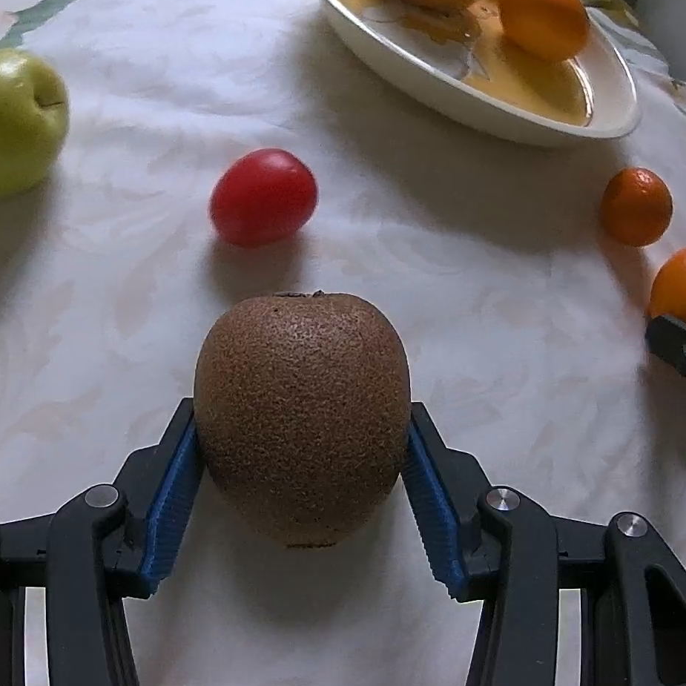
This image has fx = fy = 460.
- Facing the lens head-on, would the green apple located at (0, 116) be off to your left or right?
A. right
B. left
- A.
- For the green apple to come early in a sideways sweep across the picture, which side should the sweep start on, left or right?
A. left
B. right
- A.
